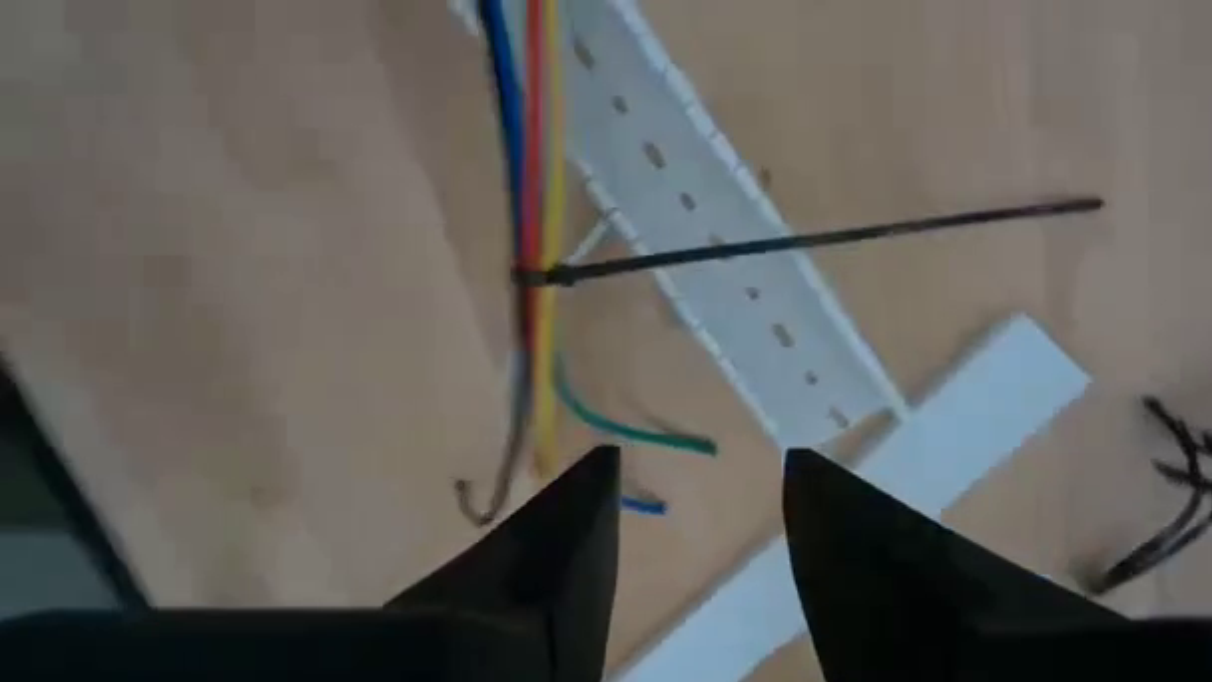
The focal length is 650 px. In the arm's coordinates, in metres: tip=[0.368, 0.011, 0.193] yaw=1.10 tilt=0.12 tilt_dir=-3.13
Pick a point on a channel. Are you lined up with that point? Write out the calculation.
Channel: pixel (738, 300)
Where the gripper would land: (697, 296)
Offset right in the image ≈ 0.019 m
Offset up in the image ≈ -0.002 m
Image right, in the arm's axes = (cos(yaw), sin(yaw)) = (cos(1.10), sin(1.10)) = (0.454, 0.891)
Image up, in the arm's axes = (-sin(yaw), cos(yaw)) = (-0.891, 0.454)
Move = offset right × image right + offset up × image up = 0.019 × (0.454, 0.891) + (-0.002) × (-0.891, 0.454) = (0.010, 0.016) m
New position = tip + move = (0.368, 0.011) + (0.010, 0.016) = (0.378, 0.027) m
Length of the move = √(0.010² + 0.016²) = 0.019 m
Lined up (within 0.02 m)? 0.019 < 0.02, so yes
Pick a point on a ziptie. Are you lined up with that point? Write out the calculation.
Ziptie: pixel (838, 236)
Where the gripper would land: (697, 296)
Offset right in the image ≈ 0.062 m
Offset up in the image ≈ 0.028 m
Image right, in the arm's axes = (cos(yaw), sin(yaw)) = (cos(1.10), sin(1.10)) = (0.454, 0.891)
Image up, in the arm's axes = (-sin(yaw), cos(yaw)) = (-0.891, 0.454)
Move = offset right × image right + offset up × image up = 0.062 × (0.454, 0.891) + 0.028 × (-0.891, 0.454) = (0.003, 0.068) m
New position = tip + move = (0.368, 0.011) + (0.003, 0.068) = (0.371, 0.079) m
Length of the move = √(0.003² + 0.068²) = 0.068 m
Lined up (within 0.02 m)? 0.068 ≥ 0.02, so no
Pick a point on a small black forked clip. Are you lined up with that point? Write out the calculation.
Small black forked clip: pixel (1197, 489)
Where the gripper would land: (697, 296)
Offset right in the image ≈ 0.242 m
Offset up in the image ≈ -0.090 m
Image right, in the arm's axes = (cos(yaw), sin(yaw)) = (cos(1.10), sin(1.10)) = (0.454, 0.891)
Image up, in the arm's axes = (-sin(yaw), cos(yaw)) = (-0.891, 0.454)
Move = offset right × image right + offset up × image up = 0.242 × (0.454, 0.891) + (-0.090) × (-0.891, 0.454) = (0.190, 0.175) m
New position = tip + move = (0.368, 0.011) + (0.190, 0.175) = (0.558, 0.186) m
Length of the move = √(0.190² + 0.175²) = 0.258 m
Lined up (within 0.02 m)? 0.258 ≥ 0.02, so no
